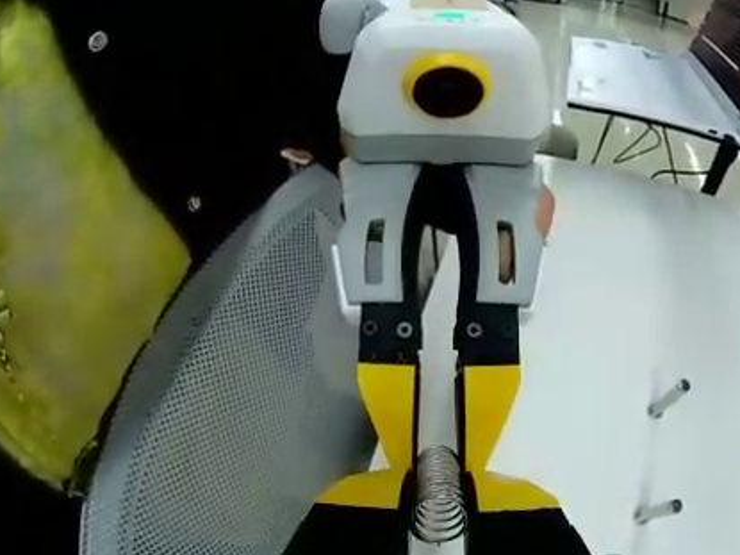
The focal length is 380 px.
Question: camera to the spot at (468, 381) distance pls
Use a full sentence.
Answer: From the look of it, the spot at (468, 381) is 12.3cm from the camera.

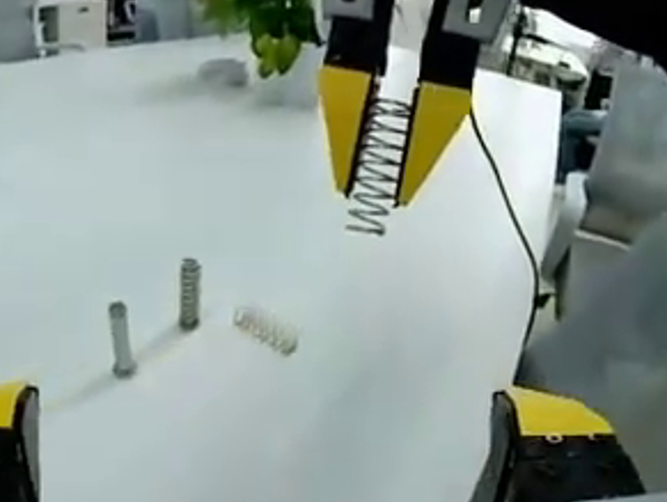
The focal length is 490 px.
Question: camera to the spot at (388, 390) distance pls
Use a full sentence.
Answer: From the look of it, the spot at (388, 390) is 33.3cm from the camera.

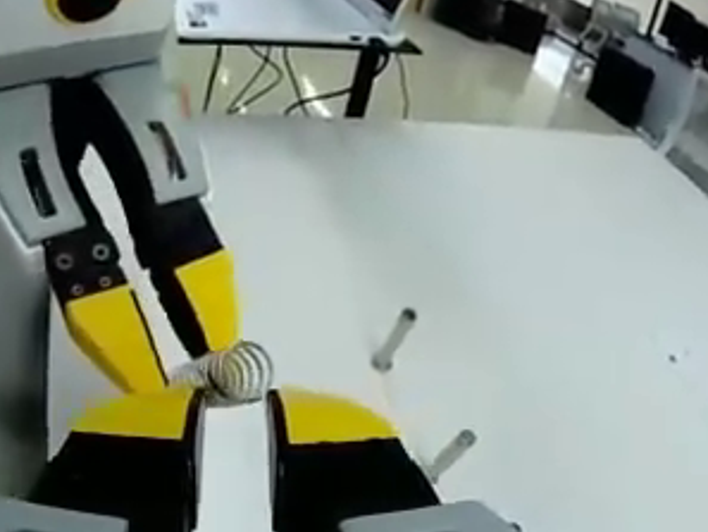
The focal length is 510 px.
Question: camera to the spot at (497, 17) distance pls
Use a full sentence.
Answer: From the look of it, the spot at (497, 17) is 453.9cm from the camera.

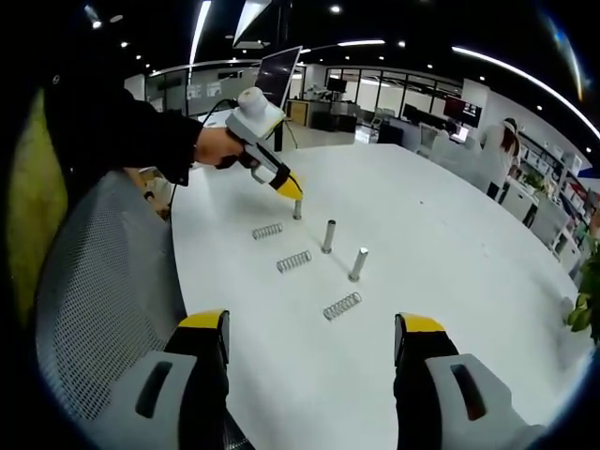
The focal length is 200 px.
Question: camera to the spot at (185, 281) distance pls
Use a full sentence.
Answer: From the look of it, the spot at (185, 281) is 24.3cm from the camera.

